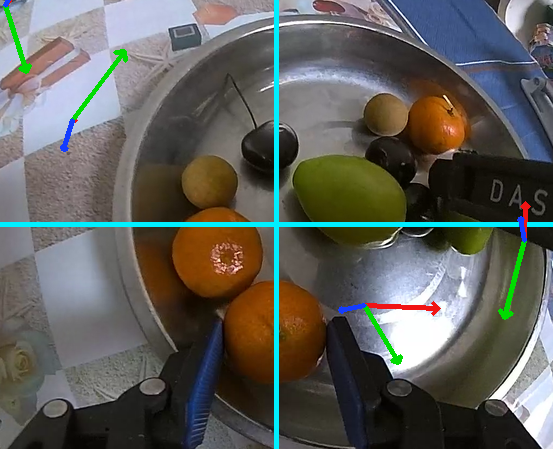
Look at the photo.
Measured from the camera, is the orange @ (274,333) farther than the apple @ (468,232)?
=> no
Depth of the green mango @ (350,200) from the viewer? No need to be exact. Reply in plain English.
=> The z-distance from the camera to the green mango @ (350,200) is 136 mm.
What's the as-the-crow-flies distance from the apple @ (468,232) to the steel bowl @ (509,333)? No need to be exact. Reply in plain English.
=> A string stretched from the apple @ (468,232) to the steel bowl @ (509,333) would measure 64 mm.
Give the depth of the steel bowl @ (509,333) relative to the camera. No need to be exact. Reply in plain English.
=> The steel bowl @ (509,333) appears at a camera distance of 145 mm.
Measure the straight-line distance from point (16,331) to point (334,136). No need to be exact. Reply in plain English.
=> The distance from point (16,331) to point (334,136) is 205 mm.
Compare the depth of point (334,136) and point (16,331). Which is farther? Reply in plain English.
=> Of point (334,136) and point (16,331), the more remote from the camera is point (334,136).
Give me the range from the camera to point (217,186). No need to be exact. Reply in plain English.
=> From the viewpoint of this photo, point (217,186) is 145 mm away.
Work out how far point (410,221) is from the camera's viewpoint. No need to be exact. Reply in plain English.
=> As far as I can tell, point (410,221) is 155 mm from the camera.
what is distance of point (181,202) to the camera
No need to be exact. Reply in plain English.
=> Along the camera's viewing axis, point (181,202) is 151 mm out.
